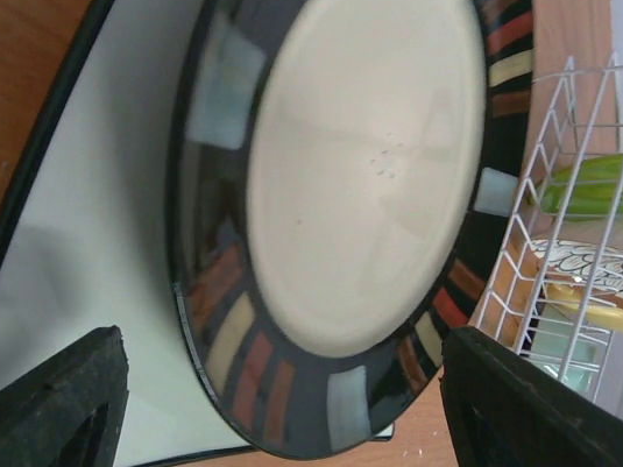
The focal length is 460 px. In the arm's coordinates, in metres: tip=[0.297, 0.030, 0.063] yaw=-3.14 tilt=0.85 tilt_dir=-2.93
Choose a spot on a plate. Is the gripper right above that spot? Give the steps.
Plate: at (351, 114)
Going straight down, the gripper lands at: (205, 312)
Error right in the image ≈ 0.073 m
Error up in the image ≈ 0.041 m
Image right, in the arm's axes = (cos(yaw), sin(yaw)) = (cos(-3.14), sin(-3.14)) = (-1.000, -0.002)
Image up, in the arm's axes = (-sin(yaw), cos(yaw)) = (0.002, -1.000)
Move = error right × image right + error up × image up = 0.073 × (-1.000, -0.002) + 0.041 × (0.002, -1.000) = (-0.073, -0.041) m
Goal = tip + move = (0.297, 0.030) + (-0.073, -0.041) = (0.224, -0.011) m
Distance to move = √((-0.073)² + (-0.041)²) = 0.084 m
Lined up (within 0.02 m)? 0.084 ≥ 0.02, so no
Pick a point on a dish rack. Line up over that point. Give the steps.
Dish rack: at (510, 280)
Going straight down, the gripper lands at: (205, 312)
Error right in the image ≈ 0.389 m
Error up in the image ≈ -0.149 m, after correcting for the viewing angle (in raw pixels, the point is above the landing spot)
Image right, in the arm's axes = (cos(yaw), sin(yaw)) = (cos(-3.14), sin(-3.14)) = (-1.000, -0.002)
Image up, in the arm's axes = (-sin(yaw), cos(yaw)) = (0.002, -1.000)
Move = error right × image right + error up × image up = 0.389 × (-1.000, -0.002) + (-0.149) × (0.002, -1.000) = (-0.389, 0.148) m
Goal = tip + move = (0.297, 0.030) + (-0.389, 0.148) = (-0.092, 0.178) m
Distance to move = √((-0.389)² + 0.148²) = 0.416 m
Lined up before moving (within 0.02 m)? 0.416 ≥ 0.02, so no
